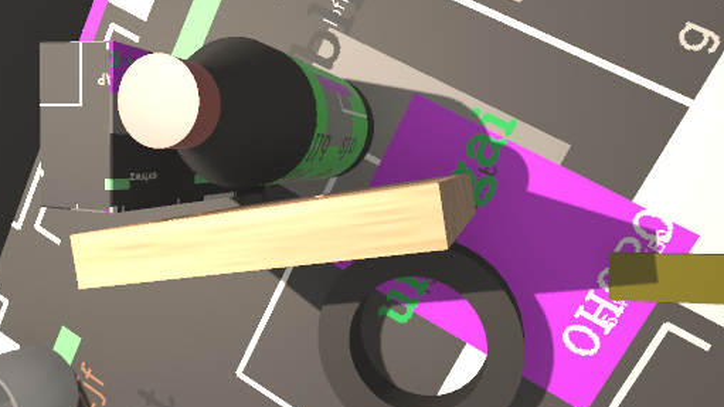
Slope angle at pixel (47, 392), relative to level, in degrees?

around 86 degrees

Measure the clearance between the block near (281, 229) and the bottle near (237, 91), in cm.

around 0.9 cm

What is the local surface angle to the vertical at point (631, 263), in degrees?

around 90 degrees

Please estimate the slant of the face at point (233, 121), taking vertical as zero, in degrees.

around 28 degrees

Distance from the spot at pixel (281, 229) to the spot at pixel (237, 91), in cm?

around 5.1 cm

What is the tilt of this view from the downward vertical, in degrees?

around 16 degrees

